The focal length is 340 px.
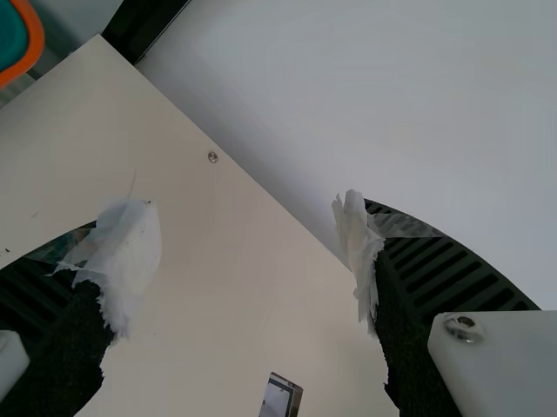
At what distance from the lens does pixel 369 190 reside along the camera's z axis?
464 mm

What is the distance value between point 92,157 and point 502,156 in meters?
0.422

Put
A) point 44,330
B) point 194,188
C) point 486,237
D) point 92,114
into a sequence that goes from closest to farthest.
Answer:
point 44,330 < point 92,114 < point 194,188 < point 486,237

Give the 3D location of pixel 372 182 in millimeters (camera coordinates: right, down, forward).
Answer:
(124, -28, 451)

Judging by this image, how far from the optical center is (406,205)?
0.469 metres

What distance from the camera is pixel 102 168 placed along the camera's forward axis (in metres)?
0.299

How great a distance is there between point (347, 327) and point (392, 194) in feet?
0.679

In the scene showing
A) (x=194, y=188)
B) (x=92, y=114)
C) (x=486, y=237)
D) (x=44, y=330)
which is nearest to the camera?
(x=44, y=330)

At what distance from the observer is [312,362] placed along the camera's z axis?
43.4 centimetres

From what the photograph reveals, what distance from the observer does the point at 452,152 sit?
0.389 meters

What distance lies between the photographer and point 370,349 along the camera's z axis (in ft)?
1.730

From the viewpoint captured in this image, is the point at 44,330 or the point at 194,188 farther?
the point at 194,188

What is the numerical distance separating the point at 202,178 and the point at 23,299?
0.301 m

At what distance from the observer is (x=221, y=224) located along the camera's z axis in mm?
378

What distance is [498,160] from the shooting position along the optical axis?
0.382m

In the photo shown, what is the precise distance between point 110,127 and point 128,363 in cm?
20.8

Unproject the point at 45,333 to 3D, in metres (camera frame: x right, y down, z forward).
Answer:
(-0.049, 0.028, 0.071)

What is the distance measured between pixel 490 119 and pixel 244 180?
0.904ft

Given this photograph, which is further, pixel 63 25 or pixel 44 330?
pixel 63 25

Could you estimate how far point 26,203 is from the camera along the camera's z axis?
10.00 inches

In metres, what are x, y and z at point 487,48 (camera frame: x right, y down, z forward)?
(0.188, -0.139, 0.302)

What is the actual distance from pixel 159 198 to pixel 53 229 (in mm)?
94
